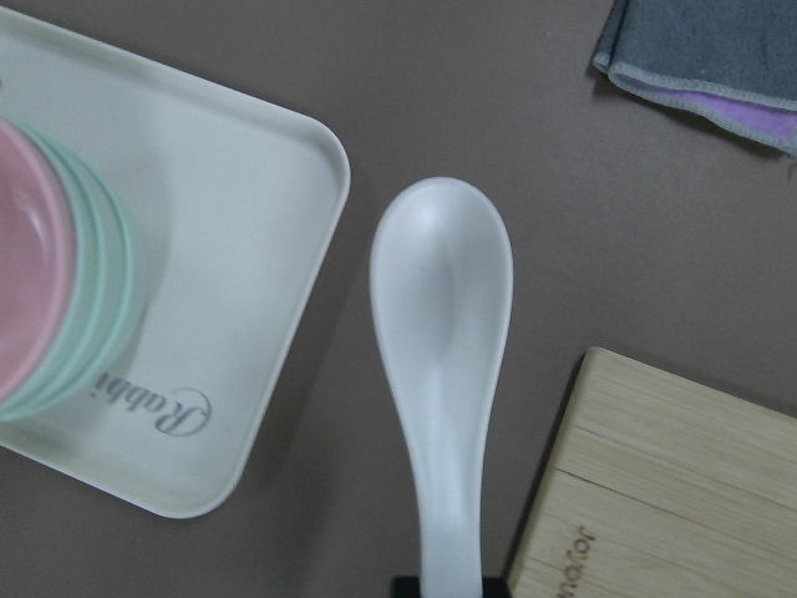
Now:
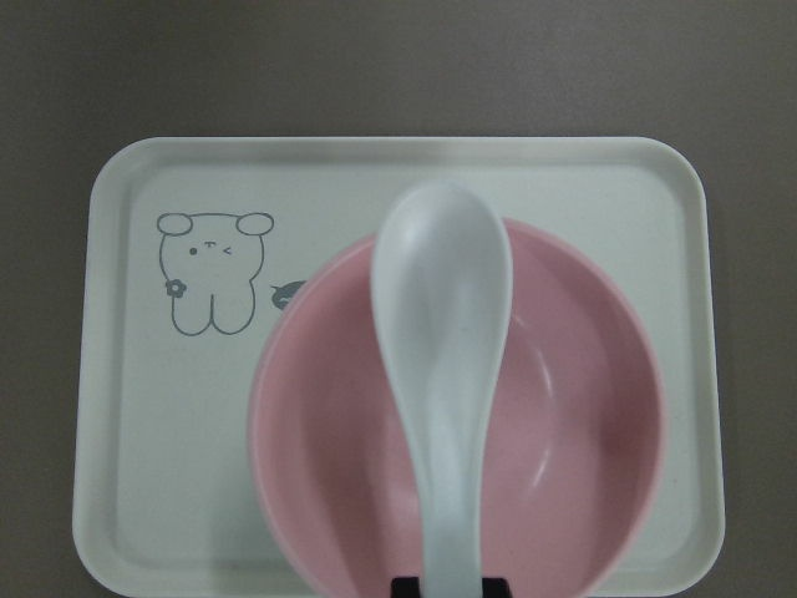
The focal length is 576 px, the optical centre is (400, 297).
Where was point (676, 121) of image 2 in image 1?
[373, 122]
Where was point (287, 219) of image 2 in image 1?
[7, 90]
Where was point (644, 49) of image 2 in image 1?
[374, 46]
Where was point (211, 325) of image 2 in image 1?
out of view
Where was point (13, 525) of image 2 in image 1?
out of view
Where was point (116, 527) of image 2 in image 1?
out of view
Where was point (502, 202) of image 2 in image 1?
[187, 138]
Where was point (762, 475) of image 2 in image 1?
[306, 460]
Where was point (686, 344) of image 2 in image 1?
[288, 320]
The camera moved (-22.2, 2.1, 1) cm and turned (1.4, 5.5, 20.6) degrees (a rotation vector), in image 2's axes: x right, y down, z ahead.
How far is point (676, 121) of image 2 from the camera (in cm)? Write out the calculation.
In image 1: (373, 122)
Lens distortion: small
Without the rotation = (373, 122) rotated by (-1.4, -5.5, -20.6) degrees = (261, 165)
Shift in x = 261 − 676 = -415 px
Pixels from centre = 261 − 400 = -139 px
Depth = (focal length × move right − pixels from centre × move ahead) / shift = (576 × (-22.2) − (-139) × 1) / (-415) = (-12787.2 − (-139)) / (-415) = -12648.2 / (-415) = 30.5 cm
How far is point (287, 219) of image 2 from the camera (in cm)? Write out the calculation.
In image 1: (7, 90)
Lens distortion: small
Without the rotation = (7, 90) rotated by (-1.4, -5.5, -20.6) degrees = (-127, 262)
Shift in x = -127 − 287 = -414 px
Pixels from centre = -127 − 400 = -527 px
Depth = (focal length × move right − pixels from centre × move ahead) / shift = (576 × (-22.2) − (-527) × 1) / (-414) = (-12787.2 − (-527)) / (-414) = -12260.2 / (-414) = 29.6 cm
